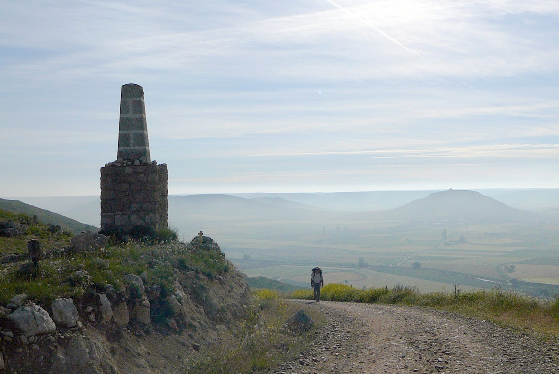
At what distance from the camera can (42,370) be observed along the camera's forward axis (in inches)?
300

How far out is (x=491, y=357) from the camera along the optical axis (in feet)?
32.3

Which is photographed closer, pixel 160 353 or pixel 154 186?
pixel 160 353

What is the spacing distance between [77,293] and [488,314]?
485 inches

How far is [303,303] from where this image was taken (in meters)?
18.6

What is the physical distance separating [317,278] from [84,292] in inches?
472

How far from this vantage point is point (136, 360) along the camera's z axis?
9046 mm

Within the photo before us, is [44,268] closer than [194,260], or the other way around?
[44,268]

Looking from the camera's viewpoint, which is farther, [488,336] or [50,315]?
[488,336]

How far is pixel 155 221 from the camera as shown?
14.8m

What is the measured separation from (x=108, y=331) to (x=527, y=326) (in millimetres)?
10895

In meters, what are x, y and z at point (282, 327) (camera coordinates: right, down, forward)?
(0.09, 3.98, 12.77)

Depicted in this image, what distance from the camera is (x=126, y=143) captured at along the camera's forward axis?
15204 millimetres

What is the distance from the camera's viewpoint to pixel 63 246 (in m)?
13.3

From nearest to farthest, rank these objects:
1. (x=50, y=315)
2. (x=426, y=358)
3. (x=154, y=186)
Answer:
1. (x=50, y=315)
2. (x=426, y=358)
3. (x=154, y=186)

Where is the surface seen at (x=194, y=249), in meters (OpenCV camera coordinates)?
(-2.72, 2.01, 14.51)

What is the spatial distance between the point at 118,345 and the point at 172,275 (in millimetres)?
2863

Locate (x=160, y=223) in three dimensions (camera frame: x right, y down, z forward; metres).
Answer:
(-3.97, 1.24, 15.27)

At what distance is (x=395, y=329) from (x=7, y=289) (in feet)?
31.9

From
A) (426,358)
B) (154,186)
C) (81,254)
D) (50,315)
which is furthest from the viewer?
(154,186)

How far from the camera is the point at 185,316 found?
11.1 meters

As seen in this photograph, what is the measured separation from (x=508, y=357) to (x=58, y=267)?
10.0 meters

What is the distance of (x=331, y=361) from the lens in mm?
10080
